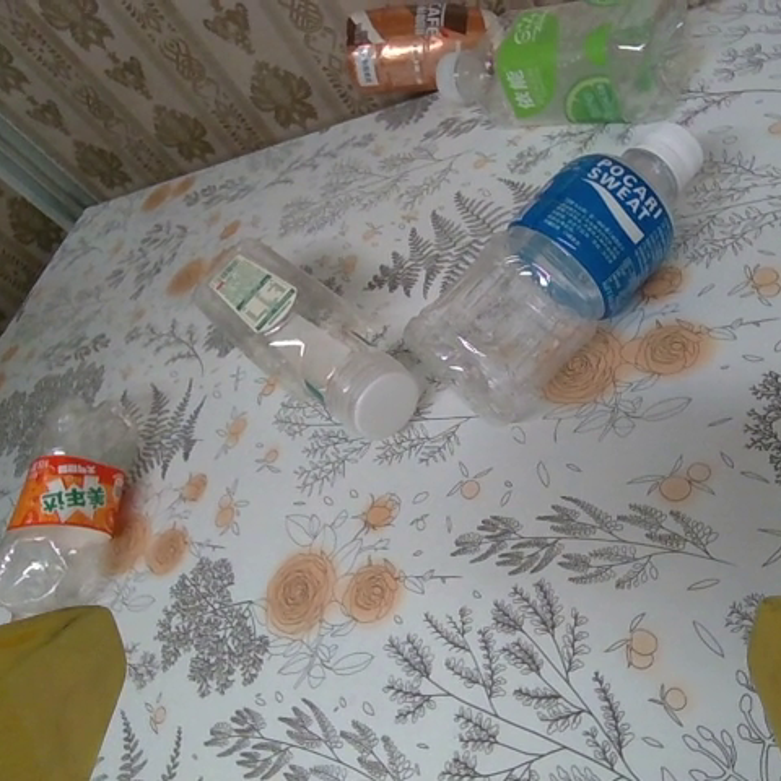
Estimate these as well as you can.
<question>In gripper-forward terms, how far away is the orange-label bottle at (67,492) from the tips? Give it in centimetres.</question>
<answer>roughly 23.6 centimetres</answer>
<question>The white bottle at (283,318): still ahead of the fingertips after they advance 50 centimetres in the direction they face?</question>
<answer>no</answer>
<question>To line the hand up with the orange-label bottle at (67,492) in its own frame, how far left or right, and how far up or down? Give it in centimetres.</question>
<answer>left 20.7 centimetres, then down 13.5 centimetres</answer>
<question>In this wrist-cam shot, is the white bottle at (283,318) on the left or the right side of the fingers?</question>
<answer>left</answer>
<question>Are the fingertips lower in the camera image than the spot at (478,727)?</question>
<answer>no</answer>
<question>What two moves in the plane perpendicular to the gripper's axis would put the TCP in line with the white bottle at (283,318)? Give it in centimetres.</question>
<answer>left 7.4 centimetres, then down 3.5 centimetres</answer>
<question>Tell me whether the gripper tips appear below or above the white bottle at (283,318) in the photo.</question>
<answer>below</answer>
